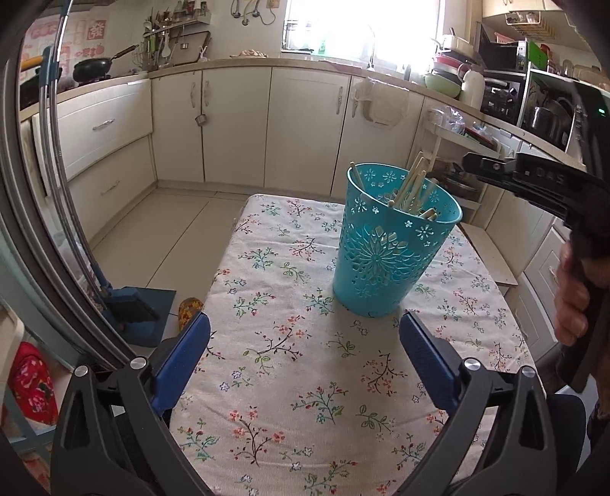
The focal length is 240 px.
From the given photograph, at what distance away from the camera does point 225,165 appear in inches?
47.19

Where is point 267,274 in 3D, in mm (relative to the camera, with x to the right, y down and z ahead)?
(-49, 36, 317)

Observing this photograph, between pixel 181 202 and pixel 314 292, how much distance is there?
120.2 centimetres

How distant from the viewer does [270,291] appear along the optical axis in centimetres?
29.5

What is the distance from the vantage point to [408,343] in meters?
0.097

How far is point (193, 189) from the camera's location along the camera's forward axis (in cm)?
130.2

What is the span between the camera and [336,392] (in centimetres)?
20.2

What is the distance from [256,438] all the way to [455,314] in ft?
1.019

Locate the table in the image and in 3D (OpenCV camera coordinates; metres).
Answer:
[290,401], at (-0.013, 0.146, 0.190)

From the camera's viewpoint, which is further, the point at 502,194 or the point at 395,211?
the point at 502,194

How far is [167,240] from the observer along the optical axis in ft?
3.173

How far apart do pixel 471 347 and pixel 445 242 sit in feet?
0.823

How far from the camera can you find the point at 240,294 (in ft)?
0.930

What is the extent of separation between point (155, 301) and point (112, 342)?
0.393 meters

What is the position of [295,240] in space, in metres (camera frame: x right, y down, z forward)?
(-0.013, -0.013, 0.379)

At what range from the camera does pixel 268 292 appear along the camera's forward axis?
0.965 ft

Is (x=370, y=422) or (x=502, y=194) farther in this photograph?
(x=502, y=194)
